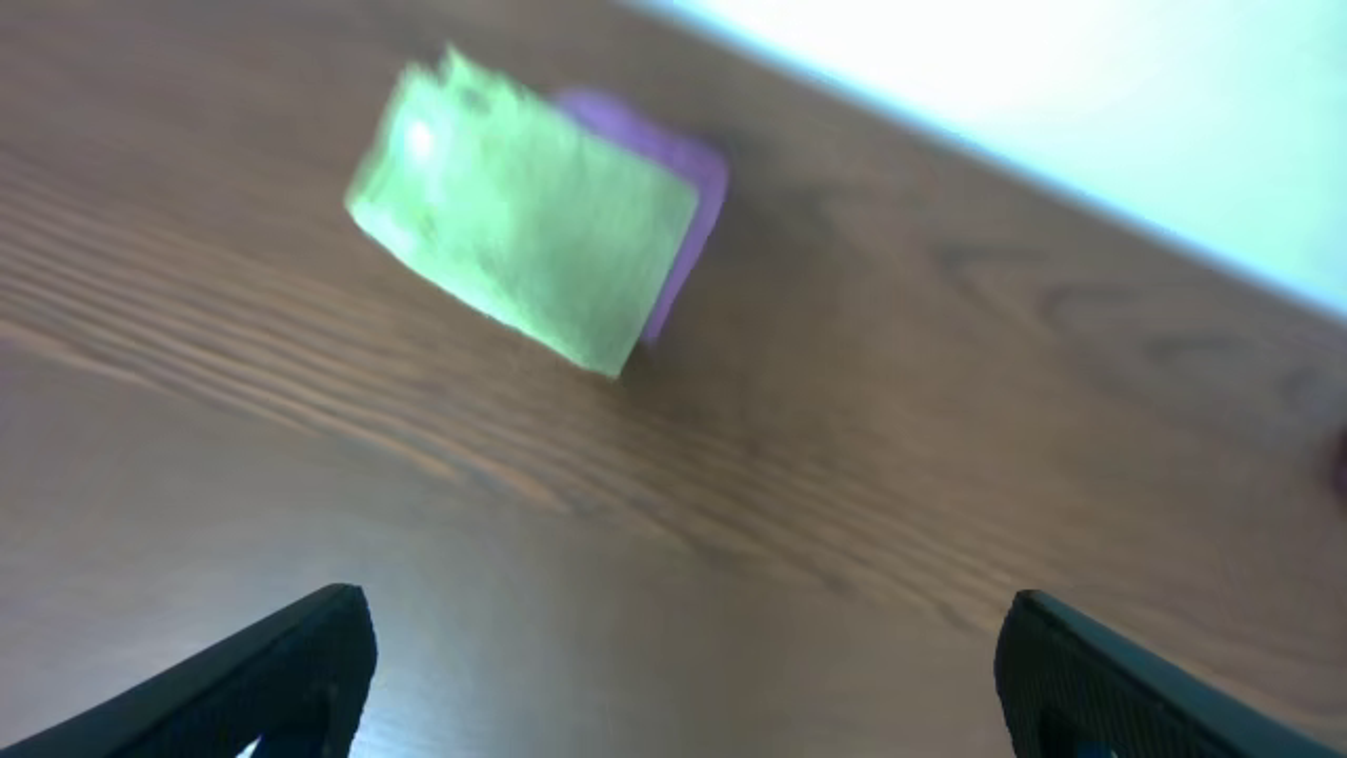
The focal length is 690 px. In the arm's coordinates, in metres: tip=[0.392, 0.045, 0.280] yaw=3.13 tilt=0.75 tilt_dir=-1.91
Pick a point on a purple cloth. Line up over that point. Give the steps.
Purple cloth: at (624, 118)
Where the gripper would land: (520, 567)
Offset right in the image ≈ 0.043 m
Offset up in the image ≈ 0.266 m
Image right, in the arm's axes = (cos(yaw), sin(yaw)) = (cos(3.13), sin(3.13)) = (-1.000, 0.012)
Image up, in the arm's axes = (-sin(yaw), cos(yaw)) = (-0.012, -1.000)
Move = offset right × image right + offset up × image up = 0.043 × (-1.000, 0.012) + 0.266 × (-0.012, -1.000) = (-0.046, -0.265) m
Target = tip + move = (0.392, 0.045) + (-0.046, -0.265) = (0.346, -0.220) m
Length of the move = √((-0.046)² + (-0.265)²) = 0.269 m
Lined up to begin with (within 0.02 m)? 0.269 ≥ 0.02, so no
